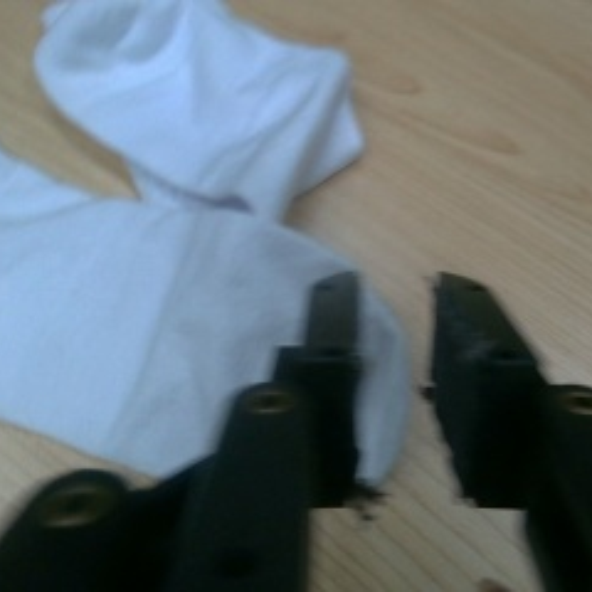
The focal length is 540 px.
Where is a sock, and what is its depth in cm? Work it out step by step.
Location: (213, 102)
Opposite edges: (37, 76), (358, 128)
Size in pixels = √((358 − 37)² + (128 − 76)²) = 325 px
Physical size ≈ 12.4 cm
Distance from the camera = focal length × physical size / size in pixels = 540 × 12.4 / 325 = 20.6 cm
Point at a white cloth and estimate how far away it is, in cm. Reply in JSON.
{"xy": [80, 314], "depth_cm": 17.5}
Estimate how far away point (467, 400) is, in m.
0.08
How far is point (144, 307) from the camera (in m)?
0.18
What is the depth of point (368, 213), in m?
0.21
